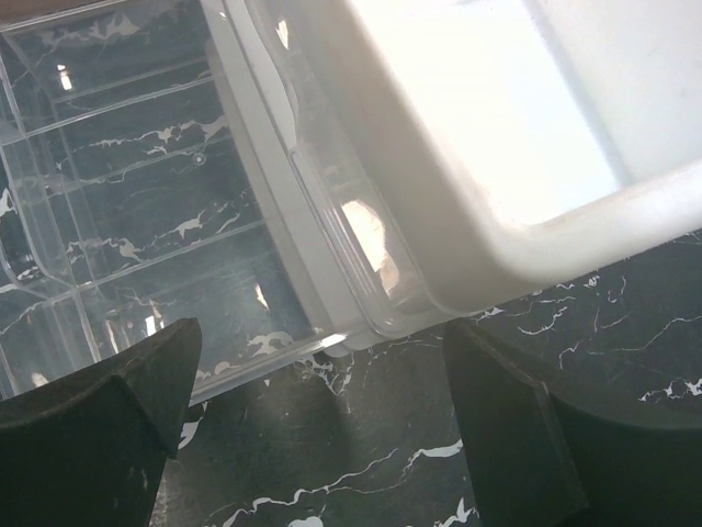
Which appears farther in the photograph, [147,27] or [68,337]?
[147,27]

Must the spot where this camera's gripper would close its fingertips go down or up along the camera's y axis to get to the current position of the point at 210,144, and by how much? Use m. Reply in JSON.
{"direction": "up", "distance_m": 0.100}

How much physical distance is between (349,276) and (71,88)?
0.725 ft

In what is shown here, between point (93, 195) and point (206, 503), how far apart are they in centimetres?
19.7

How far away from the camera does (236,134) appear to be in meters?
0.32

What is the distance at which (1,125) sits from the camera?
0.29m

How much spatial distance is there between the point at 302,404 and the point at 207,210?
5.34 inches

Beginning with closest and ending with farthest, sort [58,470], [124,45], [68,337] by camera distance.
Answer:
1. [58,470]
2. [68,337]
3. [124,45]

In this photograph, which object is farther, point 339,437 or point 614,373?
point 614,373

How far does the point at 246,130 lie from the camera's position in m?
0.32

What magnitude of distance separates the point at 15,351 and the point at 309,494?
189 millimetres

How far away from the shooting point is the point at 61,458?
0.07 m

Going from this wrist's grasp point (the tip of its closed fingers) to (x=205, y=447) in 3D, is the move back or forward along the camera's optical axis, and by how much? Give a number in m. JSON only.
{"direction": "forward", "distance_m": 0.120}

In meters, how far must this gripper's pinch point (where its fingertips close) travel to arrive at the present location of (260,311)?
0.15

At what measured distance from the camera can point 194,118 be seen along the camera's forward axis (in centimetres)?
31.4

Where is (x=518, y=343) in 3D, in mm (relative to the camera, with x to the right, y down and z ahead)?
(110, 53, 320)

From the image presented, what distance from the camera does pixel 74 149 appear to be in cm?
29.4

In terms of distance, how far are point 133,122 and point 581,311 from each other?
0.33 metres

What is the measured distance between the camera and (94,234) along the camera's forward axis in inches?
11.21

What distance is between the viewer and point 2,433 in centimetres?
5.9

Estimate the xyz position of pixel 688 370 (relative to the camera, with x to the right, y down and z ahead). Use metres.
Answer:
(0.234, 0.074, 0.338)

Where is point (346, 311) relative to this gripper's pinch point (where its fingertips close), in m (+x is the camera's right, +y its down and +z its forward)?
(0.006, 0.010, 0.154)

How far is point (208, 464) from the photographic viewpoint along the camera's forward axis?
0.27 m

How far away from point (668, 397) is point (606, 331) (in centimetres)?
6.1

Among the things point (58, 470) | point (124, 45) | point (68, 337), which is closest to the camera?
point (58, 470)

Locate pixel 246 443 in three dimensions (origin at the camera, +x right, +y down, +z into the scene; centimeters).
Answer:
(-6.2, 10.5, 27.4)

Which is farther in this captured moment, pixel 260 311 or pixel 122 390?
pixel 260 311
